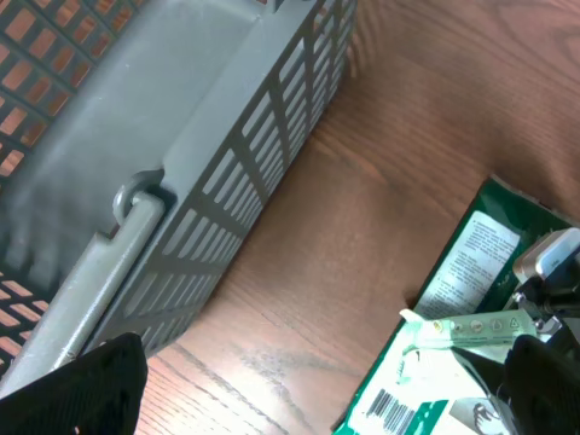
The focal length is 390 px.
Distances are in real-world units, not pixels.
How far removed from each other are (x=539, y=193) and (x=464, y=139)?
95 millimetres

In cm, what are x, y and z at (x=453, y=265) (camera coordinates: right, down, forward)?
(16.0, 4.7, 37.0)

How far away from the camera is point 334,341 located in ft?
1.248

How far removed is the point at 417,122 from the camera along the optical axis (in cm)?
41.5

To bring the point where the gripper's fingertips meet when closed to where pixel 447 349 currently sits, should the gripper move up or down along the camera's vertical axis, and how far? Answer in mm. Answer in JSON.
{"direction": "down", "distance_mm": 81}

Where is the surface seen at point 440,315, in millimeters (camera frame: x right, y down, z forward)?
(144, 94, 363)

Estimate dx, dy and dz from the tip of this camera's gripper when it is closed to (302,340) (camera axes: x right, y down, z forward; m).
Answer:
(0.006, 0.086, 0.289)

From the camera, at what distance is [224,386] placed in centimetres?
38.4

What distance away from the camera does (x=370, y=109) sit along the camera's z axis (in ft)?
1.391

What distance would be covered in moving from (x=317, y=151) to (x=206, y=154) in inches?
11.28

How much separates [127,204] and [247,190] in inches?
5.23

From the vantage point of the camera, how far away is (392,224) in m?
0.396

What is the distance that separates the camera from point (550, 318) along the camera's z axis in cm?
21.8

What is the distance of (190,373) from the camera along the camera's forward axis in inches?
15.35

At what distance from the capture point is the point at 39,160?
1.403 ft

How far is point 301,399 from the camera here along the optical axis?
14.70 inches

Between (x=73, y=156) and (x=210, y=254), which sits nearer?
(x=210, y=254)

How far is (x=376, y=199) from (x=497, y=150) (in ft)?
0.462

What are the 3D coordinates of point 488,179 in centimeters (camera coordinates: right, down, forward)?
(20.7, -4.0, 39.2)

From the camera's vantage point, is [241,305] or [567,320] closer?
[567,320]

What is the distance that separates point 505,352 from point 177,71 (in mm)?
425

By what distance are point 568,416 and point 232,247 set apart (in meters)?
0.284

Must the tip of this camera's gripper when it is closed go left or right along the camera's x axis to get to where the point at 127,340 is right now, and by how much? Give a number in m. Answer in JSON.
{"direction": "left", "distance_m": 0.045}

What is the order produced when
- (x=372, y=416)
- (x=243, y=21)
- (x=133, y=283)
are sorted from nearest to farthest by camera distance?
(x=133, y=283) < (x=372, y=416) < (x=243, y=21)

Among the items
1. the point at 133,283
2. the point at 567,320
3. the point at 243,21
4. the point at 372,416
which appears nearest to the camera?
the point at 133,283

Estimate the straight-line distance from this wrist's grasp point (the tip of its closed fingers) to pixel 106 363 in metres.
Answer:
0.047

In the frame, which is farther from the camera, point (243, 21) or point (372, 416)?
point (243, 21)
